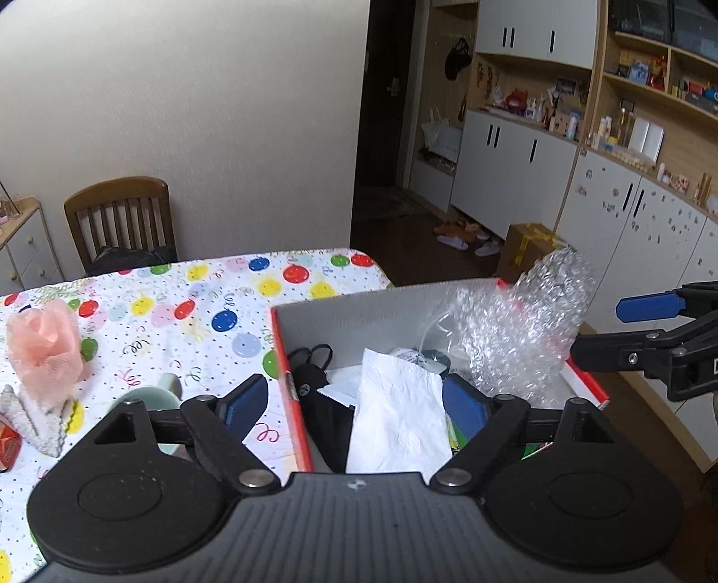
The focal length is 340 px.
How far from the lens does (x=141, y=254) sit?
1019 millimetres

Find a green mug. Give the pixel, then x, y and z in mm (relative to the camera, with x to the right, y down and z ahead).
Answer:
(152, 399), at (-190, 95, 266)

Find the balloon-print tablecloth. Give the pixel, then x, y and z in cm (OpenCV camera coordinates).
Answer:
[202,305], at (-23.2, 0.9, 47.7)

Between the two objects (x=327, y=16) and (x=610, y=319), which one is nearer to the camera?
(x=327, y=16)

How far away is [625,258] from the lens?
128.7 cm

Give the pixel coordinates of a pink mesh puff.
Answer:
(45, 354)

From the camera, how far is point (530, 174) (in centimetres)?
177.1

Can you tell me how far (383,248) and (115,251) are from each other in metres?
1.64

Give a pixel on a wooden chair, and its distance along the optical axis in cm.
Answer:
(121, 220), 101.1 cm

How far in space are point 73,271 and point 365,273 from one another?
1254mm

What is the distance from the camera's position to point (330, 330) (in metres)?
0.36

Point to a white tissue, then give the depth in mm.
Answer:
[395,422], 261 mm

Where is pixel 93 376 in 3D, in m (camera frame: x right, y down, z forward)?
(-0.349, 0.103, 0.340)

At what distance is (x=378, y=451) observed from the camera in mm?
235

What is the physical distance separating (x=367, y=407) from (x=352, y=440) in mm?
31

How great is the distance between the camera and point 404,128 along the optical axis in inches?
111.03

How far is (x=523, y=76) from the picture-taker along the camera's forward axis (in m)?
1.85

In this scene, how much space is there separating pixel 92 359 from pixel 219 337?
20.1cm

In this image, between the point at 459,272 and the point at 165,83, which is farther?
the point at 459,272

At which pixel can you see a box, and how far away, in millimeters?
[359,314], 366 millimeters

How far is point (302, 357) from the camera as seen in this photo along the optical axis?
1.212 ft

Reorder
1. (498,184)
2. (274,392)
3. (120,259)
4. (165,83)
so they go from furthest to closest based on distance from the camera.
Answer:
1. (498,184)
2. (120,259)
3. (165,83)
4. (274,392)

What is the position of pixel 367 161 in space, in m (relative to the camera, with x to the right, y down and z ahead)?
(0.115, -1.279, 2.929)
